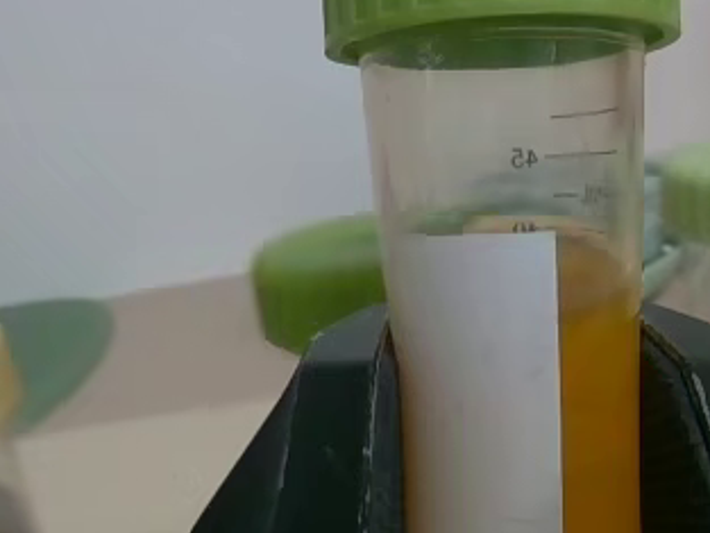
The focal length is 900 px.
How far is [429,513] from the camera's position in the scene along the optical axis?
0.270 ft

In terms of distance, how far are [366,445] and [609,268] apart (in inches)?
1.07

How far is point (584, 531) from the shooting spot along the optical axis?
0.08 metres

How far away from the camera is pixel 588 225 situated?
0.08 meters

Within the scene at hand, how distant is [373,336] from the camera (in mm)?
87

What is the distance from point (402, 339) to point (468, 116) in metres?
0.02

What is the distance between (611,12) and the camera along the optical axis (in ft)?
0.24

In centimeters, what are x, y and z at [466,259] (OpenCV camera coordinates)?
(1.0, -0.1, 7.8)

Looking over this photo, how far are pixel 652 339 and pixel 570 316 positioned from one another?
0.01 meters

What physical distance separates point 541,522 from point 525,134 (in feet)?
0.11

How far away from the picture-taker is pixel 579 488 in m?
0.08

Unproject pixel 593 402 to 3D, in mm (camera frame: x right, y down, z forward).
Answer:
(21, 12, 79)

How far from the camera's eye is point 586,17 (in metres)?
0.07

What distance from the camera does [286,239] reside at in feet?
0.48

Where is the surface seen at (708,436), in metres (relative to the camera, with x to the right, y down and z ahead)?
(0.027, 0.013, 0.068)

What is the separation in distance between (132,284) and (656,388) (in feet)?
1.65

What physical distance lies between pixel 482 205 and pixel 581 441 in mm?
23

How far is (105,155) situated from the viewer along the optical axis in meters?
0.53
